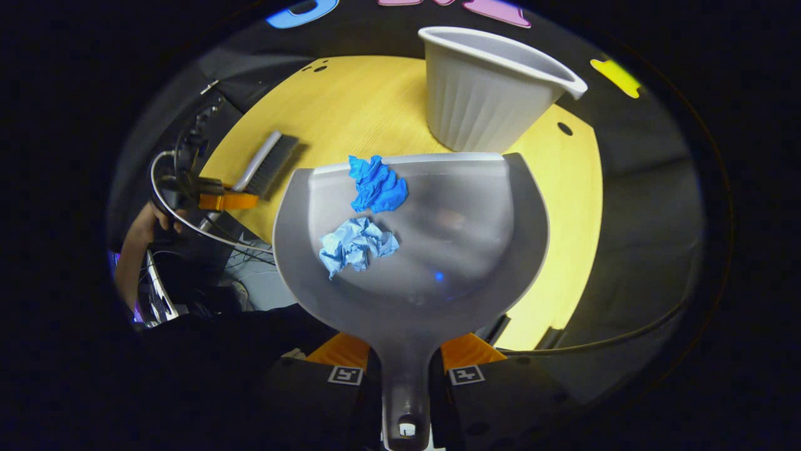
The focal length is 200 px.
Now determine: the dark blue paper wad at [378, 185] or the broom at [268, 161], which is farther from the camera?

The broom, it's more distant.

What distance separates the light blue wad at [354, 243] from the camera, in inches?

Its depth is about 5.9 inches.

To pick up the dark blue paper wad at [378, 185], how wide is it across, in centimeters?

Roughly 4.1 centimeters.

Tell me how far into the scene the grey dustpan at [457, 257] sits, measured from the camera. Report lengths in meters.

Close to 0.143 meters.

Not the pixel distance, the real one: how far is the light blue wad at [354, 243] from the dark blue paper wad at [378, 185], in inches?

About 2.1 inches, straight-line.

